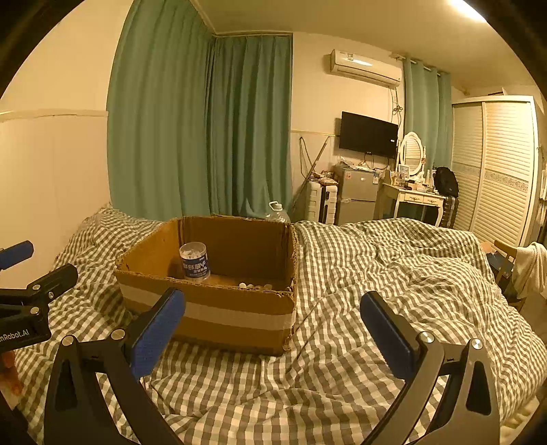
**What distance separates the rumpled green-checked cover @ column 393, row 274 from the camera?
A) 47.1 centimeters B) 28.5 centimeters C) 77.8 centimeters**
A) 47.1 centimeters

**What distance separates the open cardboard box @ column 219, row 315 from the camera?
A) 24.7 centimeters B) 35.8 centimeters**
A) 24.7 centimeters

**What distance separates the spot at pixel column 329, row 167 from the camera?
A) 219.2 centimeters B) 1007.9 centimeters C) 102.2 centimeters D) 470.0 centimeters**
A) 219.2 centimeters

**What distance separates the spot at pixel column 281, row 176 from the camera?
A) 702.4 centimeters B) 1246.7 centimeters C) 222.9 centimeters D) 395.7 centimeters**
C) 222.9 centimeters

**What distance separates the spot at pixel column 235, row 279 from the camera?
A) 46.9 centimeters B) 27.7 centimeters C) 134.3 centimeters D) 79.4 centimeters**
A) 46.9 centimeters

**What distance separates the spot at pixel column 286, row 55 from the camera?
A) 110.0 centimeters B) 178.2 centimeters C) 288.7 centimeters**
B) 178.2 centimeters

